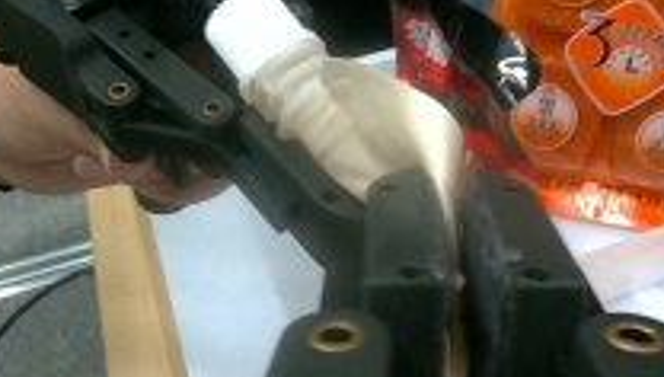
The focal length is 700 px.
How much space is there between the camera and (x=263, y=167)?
156 mm

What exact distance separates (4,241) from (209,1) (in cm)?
149.8

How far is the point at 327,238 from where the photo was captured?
0.483 ft

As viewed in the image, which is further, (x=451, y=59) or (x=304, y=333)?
(x=451, y=59)

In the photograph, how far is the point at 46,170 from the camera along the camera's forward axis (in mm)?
250

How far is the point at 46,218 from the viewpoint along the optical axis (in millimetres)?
1568

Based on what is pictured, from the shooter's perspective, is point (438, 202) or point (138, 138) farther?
point (138, 138)

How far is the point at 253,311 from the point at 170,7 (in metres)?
0.216

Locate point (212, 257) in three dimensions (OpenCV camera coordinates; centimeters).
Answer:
(-6.9, 4.0, 41.1)

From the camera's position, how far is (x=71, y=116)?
0.670ft

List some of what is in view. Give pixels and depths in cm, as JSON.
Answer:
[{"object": "ribbed spout", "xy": [298, 81], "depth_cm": 14.5}]

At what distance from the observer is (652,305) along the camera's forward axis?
13.35 inches

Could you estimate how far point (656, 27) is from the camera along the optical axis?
1.134ft

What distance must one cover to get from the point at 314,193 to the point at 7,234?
61.33 inches

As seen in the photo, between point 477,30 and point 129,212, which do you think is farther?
point 129,212

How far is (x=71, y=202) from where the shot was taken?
1600mm

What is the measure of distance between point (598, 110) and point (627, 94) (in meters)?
0.017

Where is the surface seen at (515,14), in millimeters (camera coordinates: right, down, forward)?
(99, -94, 370)
